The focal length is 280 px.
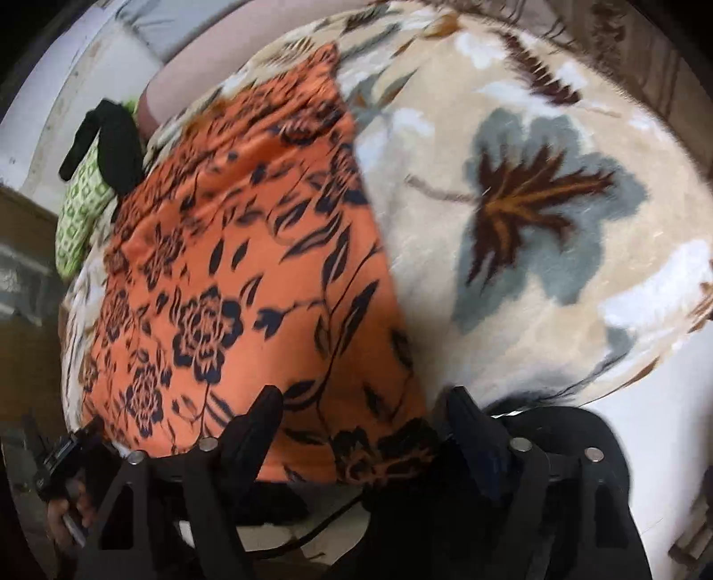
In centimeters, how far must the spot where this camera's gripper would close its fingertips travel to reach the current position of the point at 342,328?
3.3

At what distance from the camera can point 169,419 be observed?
17.4 cm

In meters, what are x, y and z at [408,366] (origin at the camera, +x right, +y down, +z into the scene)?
(0.022, 0.025, 0.125)

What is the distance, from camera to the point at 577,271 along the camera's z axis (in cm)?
10.4

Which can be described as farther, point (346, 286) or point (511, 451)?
point (346, 286)

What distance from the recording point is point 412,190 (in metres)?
0.151

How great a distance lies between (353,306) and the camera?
5.58 inches

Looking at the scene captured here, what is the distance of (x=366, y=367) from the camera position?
131 millimetres

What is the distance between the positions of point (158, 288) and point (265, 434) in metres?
0.232

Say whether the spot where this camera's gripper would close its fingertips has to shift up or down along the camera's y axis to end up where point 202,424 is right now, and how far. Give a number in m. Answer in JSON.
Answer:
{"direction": "down", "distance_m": 0.044}

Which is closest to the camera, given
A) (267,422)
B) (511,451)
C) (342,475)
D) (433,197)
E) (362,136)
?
(511,451)

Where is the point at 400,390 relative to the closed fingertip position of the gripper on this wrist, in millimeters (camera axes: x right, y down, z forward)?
(17, -1, -7)

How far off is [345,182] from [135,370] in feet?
0.907

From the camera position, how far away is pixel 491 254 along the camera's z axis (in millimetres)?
125

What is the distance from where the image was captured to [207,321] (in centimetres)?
18.0

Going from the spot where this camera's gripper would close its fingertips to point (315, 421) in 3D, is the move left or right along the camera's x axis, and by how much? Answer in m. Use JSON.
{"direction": "left", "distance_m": 0.025}

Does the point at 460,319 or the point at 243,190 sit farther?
the point at 243,190

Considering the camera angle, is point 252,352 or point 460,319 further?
point 252,352

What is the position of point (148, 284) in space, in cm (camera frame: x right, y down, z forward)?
(-24.1, -3.2, 23.7)

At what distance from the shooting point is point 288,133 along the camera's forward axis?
0.205m

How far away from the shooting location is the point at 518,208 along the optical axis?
12.3cm

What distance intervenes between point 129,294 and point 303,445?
306mm

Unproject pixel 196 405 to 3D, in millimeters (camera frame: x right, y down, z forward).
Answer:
(-121, 68, 165)

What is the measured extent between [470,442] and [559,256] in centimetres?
10.0

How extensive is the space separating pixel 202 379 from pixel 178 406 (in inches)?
1.64

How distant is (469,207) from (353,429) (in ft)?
0.433

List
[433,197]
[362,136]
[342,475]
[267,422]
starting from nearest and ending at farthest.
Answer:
1. [267,422]
2. [342,475]
3. [433,197]
4. [362,136]
